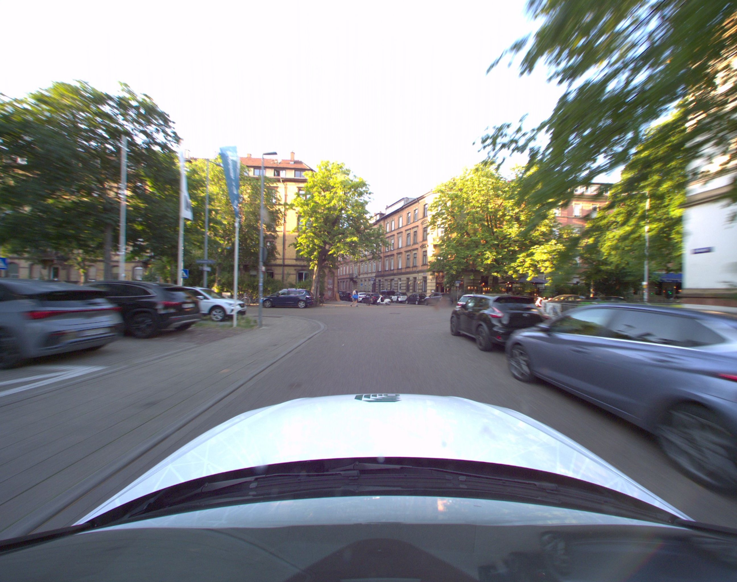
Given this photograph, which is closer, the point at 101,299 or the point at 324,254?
the point at 101,299

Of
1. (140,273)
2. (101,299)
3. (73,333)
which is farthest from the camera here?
(140,273)

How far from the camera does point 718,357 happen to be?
223 cm

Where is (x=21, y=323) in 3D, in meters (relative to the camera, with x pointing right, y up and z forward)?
(-6.06, -0.58, 4.75)

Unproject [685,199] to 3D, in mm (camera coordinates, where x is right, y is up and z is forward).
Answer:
(5677, 1620, 5017)

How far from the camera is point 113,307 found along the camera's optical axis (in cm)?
615

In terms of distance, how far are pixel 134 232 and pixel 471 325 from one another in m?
14.8

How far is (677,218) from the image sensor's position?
4.87 meters

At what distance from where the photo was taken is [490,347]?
716 cm

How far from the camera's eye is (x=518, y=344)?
491 centimetres

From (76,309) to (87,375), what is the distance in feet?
4.85

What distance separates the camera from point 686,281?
10760mm

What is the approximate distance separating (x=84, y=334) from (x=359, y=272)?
191ft

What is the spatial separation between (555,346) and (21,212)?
18.8 meters

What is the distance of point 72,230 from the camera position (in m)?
10.5

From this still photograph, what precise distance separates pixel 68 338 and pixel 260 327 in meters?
5.68

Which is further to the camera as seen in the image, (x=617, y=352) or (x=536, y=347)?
(x=536, y=347)

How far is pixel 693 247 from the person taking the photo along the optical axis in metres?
10.5

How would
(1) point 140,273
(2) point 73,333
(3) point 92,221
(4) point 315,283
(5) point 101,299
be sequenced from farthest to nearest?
(1) point 140,273, (4) point 315,283, (3) point 92,221, (5) point 101,299, (2) point 73,333

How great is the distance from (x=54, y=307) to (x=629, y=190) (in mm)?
9954

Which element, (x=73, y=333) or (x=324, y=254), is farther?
(x=324, y=254)

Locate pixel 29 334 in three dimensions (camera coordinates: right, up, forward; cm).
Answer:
(-593, -77, 476)

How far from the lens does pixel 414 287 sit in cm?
4272
